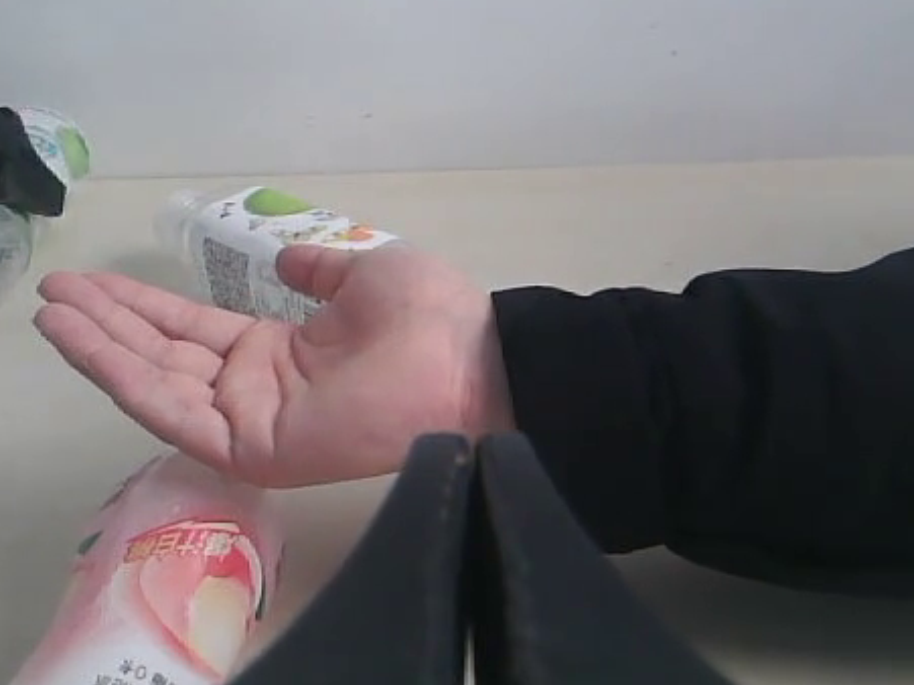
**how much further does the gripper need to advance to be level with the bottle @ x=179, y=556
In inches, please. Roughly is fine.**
Still 6 inches.

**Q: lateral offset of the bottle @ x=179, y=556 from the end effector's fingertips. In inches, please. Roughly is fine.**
3 inches left to line up with the bottle @ x=179, y=556.

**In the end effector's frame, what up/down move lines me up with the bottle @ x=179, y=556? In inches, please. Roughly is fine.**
The up/down offset of the bottle @ x=179, y=556 from the tool axis, in gripper coordinates, is 5 inches down.

